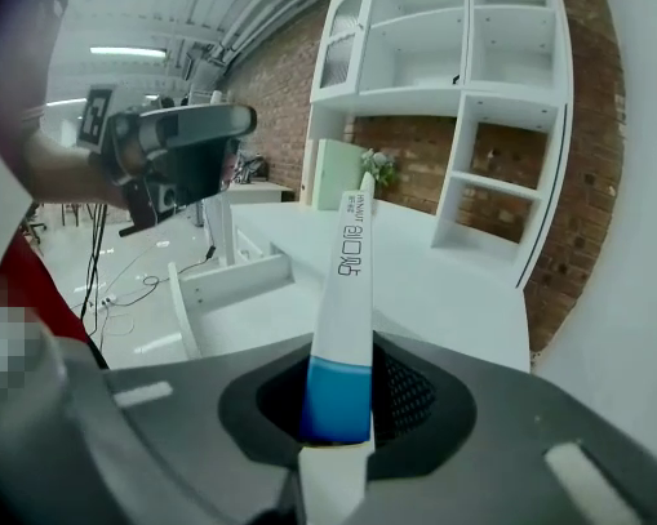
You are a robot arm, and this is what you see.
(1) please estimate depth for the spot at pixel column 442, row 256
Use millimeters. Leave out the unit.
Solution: 528
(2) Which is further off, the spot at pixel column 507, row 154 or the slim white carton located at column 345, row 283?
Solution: spot at pixel column 507, row 154
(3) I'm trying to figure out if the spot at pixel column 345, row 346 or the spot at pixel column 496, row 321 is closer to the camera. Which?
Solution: spot at pixel column 345, row 346
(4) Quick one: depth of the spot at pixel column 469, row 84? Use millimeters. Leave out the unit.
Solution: 324
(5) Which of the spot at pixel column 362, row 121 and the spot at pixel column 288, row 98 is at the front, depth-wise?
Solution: spot at pixel column 362, row 121
